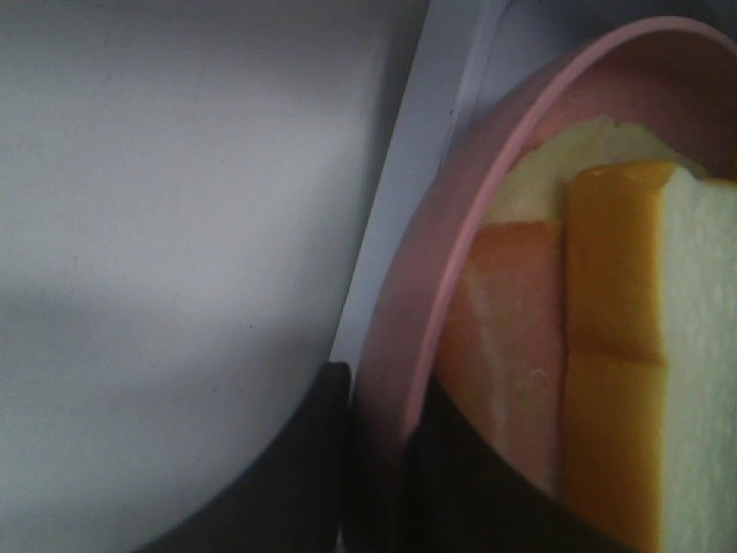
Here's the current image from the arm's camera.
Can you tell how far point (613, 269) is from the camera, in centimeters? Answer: 11.7 centimeters
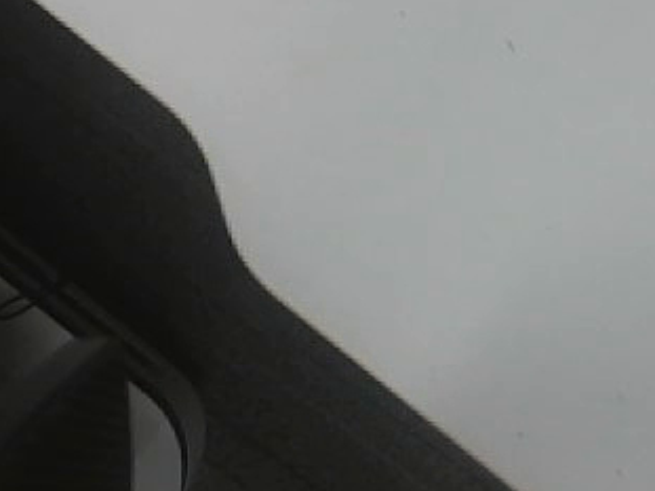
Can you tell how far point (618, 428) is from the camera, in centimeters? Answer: 33.9 centimeters
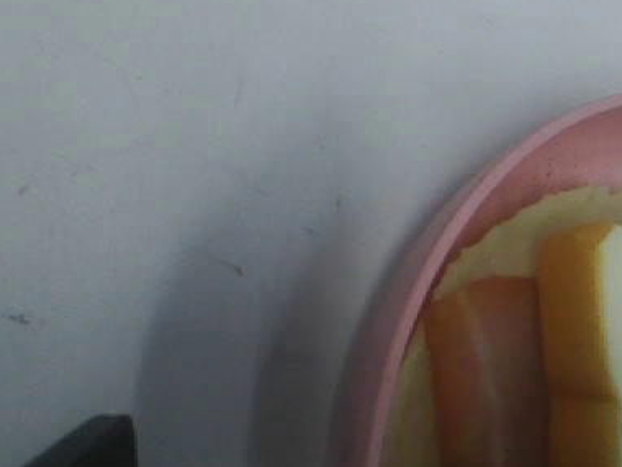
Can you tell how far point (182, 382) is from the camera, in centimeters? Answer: 17.7 centimeters
